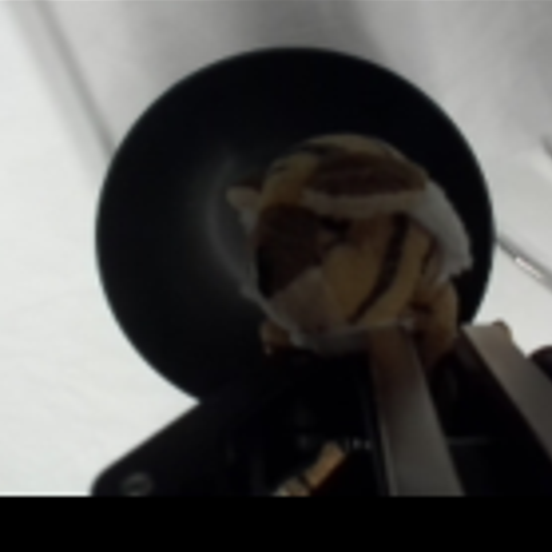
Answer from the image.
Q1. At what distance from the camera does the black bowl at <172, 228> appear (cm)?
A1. 25.3 cm

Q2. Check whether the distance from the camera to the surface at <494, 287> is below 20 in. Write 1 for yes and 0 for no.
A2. 1

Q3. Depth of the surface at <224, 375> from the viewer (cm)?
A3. 25.3 cm

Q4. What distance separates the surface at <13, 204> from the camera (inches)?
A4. 10.8 in

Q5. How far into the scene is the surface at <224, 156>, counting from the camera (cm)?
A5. 25.2 cm

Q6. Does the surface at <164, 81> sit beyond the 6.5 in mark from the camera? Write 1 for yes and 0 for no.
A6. 1

